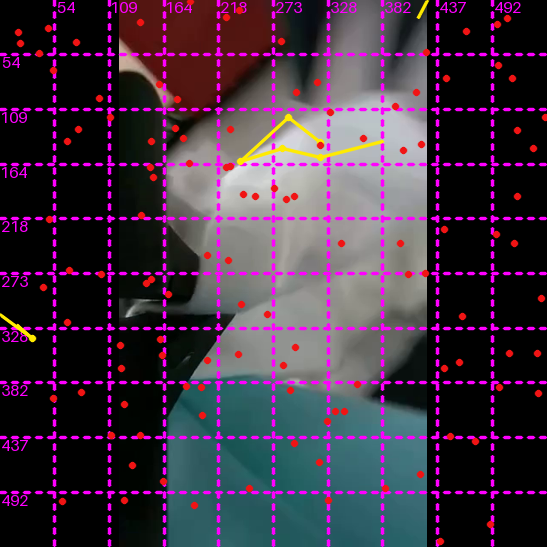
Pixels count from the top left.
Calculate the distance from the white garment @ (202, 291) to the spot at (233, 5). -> Approx. 16.3 inches.
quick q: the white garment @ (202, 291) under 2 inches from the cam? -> No.
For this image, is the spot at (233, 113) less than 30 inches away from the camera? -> Yes.
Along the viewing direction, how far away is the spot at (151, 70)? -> Approx. 14.2 inches.
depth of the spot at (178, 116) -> Approx. 16.4 inches.
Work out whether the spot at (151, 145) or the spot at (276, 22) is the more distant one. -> The spot at (276, 22).
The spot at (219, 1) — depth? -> Approx. 12.7 inches.
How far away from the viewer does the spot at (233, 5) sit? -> Approx. 12.9 inches.
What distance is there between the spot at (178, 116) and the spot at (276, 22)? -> Approx. 7.1 inches.
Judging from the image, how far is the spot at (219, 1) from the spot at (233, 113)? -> Approx. 4.6 inches.
